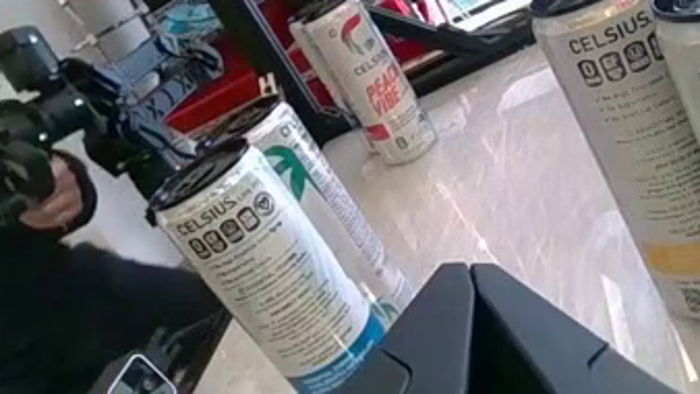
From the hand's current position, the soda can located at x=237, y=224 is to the left.
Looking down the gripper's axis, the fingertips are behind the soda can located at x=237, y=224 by 17.9 centimeters.
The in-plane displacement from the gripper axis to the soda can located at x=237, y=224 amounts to 9.0 centimeters to the left and 7.1 centimeters down.
